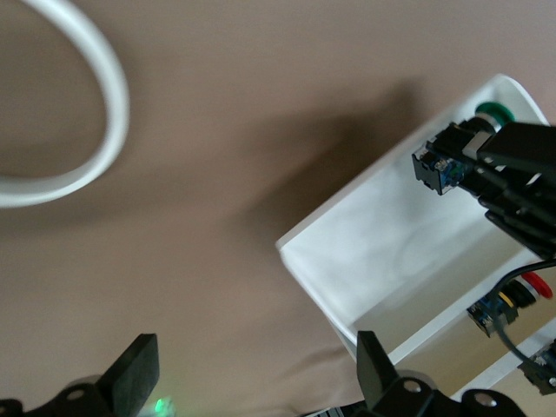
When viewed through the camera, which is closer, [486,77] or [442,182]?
[442,182]

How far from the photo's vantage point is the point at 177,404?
1.731ft

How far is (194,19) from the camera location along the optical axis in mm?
260

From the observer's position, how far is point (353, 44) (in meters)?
0.317

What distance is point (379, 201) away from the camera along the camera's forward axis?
345 millimetres

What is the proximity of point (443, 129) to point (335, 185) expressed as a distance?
0.452 feet

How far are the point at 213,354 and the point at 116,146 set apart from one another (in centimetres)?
34.1

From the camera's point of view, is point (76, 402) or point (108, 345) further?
point (108, 345)

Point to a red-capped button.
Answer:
(532,287)

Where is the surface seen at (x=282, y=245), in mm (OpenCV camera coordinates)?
(2, 31, 320)

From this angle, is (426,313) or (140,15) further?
(426,313)

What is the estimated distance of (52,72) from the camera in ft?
0.805

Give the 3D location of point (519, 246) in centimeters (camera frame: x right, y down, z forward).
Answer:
(26.0, 3.7, 36.4)

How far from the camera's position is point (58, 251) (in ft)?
1.054

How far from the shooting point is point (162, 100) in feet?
0.928

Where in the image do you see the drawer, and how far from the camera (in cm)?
[365,252], 37.4 cm

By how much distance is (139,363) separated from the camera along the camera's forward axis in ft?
0.427

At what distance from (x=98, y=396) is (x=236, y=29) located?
0.270 metres

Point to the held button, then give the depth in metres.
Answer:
[456,161], 0.270 metres

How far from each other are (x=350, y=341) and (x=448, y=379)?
4.19 inches
